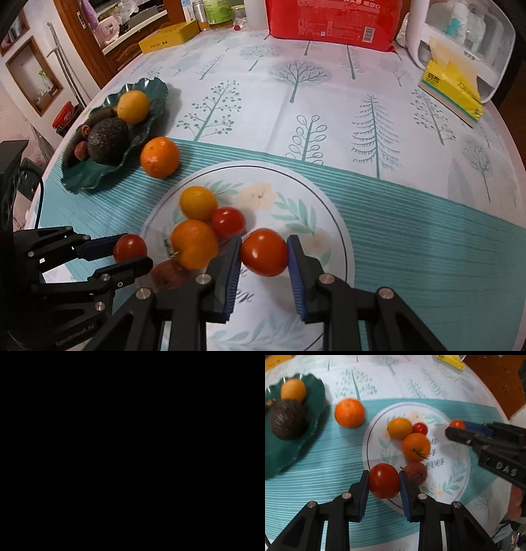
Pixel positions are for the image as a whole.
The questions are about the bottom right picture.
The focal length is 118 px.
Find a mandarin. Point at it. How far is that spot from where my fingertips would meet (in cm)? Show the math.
Where the fingertips would meet: pixel (382, 475), depth ≈ 13.1 cm
Mandarin: pixel (416, 446), depth ≈ 14.3 cm
Forward = object depth - fingertip depth = 14.3 - 13.1 = 1.2 cm
Right of the fingertips ≈ 4.2 cm
Down from the fingertips ≈ -3.2 cm
Straight-line distance = sqrt(forward^2 + right^2 + down^2) = sqrt(1.2^2 + 4.2^2 + (-3.2)^2) = 5.4 cm
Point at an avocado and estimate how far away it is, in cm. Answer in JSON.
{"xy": [287, 420], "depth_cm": 11.2}
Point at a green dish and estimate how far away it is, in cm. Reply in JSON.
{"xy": [310, 429], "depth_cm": 14.2}
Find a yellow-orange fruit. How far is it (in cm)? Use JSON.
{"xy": [293, 390], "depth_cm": 14.0}
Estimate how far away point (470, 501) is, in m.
0.152
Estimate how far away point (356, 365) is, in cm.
25.1
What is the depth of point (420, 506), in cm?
7.1
